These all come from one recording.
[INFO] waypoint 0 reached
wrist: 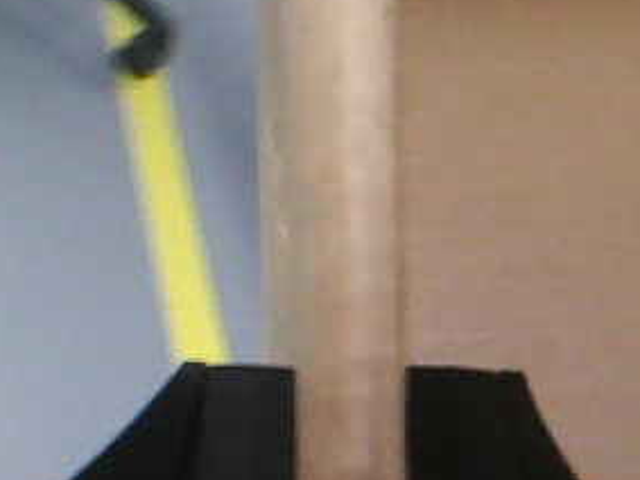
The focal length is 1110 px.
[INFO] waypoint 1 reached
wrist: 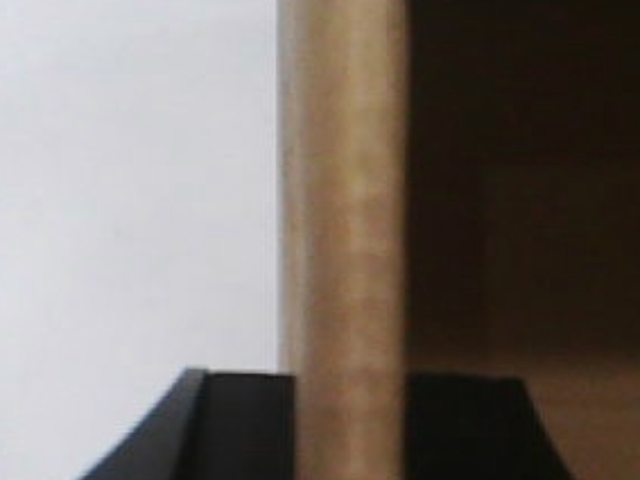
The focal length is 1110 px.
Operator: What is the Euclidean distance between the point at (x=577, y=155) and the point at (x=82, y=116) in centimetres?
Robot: 16.3
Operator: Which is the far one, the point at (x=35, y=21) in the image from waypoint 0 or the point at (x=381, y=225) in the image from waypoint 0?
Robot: point at (x=35, y=21) in the image from waypoint 0
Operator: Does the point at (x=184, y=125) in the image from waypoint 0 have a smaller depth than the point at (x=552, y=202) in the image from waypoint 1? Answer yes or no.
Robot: no
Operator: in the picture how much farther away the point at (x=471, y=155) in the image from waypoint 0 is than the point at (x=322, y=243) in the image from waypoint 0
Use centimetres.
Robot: 21.3
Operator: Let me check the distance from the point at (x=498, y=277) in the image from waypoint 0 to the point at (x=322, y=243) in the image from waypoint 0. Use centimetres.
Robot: 21.4
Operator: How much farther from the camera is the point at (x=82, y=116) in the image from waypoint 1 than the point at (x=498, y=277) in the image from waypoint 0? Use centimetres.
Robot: 6.8
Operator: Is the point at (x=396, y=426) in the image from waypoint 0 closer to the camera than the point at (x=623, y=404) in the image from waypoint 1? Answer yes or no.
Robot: yes
